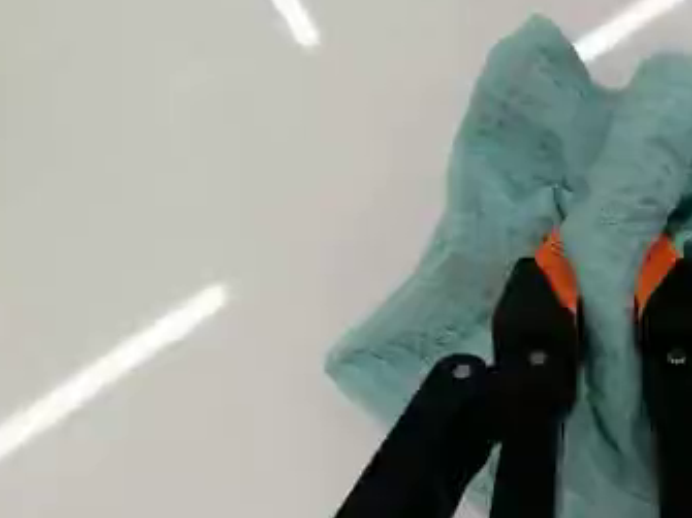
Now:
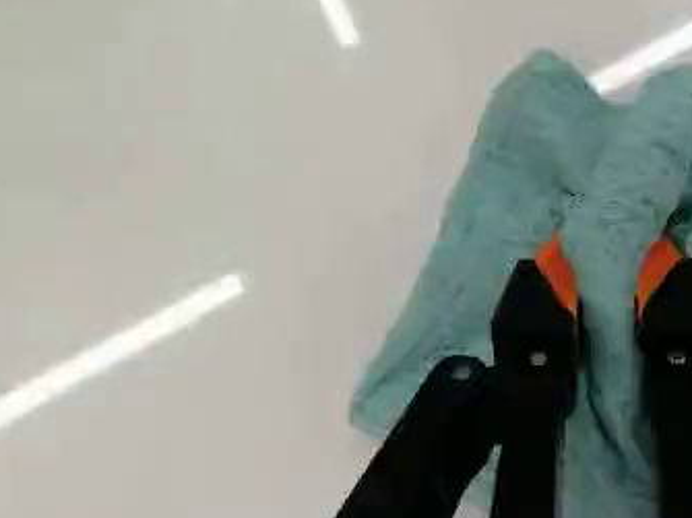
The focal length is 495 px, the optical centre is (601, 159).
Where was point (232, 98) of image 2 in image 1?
[74, 68]
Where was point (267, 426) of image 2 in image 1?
[123, 388]
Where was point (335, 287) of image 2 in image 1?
[184, 247]
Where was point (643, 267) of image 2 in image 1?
moved
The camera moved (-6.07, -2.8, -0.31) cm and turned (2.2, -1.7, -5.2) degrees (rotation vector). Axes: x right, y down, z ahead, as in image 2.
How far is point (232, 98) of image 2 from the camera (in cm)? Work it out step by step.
Same point in image 1: (74, 68)
Lens distortion: too large to triangulate
Depth ~ 25.6 cm
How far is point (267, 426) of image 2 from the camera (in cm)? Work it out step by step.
Same point in image 1: (123, 388)
Lens distortion: too large to triangulate
Depth ~ 20.9 cm
